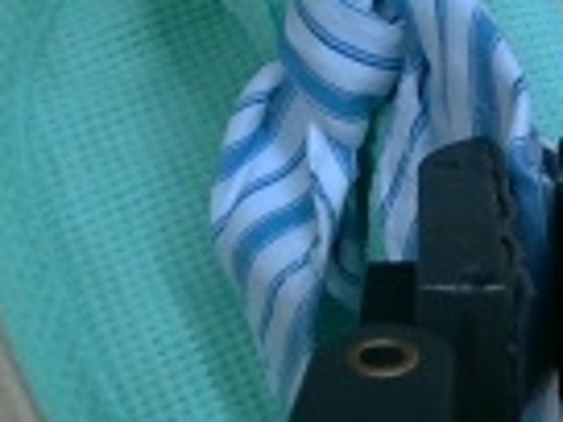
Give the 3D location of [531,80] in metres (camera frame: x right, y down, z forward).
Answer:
(0.056, -0.029, 0.193)

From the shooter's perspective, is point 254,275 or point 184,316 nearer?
point 254,275

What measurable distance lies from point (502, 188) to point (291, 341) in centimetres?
3.6

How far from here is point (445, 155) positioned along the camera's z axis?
92mm

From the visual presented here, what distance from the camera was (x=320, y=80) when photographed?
0.102 metres

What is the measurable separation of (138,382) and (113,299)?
16mm

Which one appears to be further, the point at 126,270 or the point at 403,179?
the point at 126,270

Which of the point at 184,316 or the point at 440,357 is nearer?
the point at 440,357

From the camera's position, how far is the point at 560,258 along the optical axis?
0.088 metres

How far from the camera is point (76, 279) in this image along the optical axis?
0.170m

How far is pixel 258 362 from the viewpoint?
167mm

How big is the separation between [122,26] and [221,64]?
0.021 metres

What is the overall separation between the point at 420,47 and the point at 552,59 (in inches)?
4.30

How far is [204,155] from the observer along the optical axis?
0.179 metres

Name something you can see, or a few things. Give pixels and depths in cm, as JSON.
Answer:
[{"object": "green mat", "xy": [84, 159], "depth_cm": 17.7}, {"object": "striped cloth", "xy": [370, 68], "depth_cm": 10.1}]

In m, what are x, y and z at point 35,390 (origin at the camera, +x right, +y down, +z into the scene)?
(-0.040, 0.030, 0.163)

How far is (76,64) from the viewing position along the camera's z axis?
183 mm

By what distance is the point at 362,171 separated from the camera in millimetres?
107
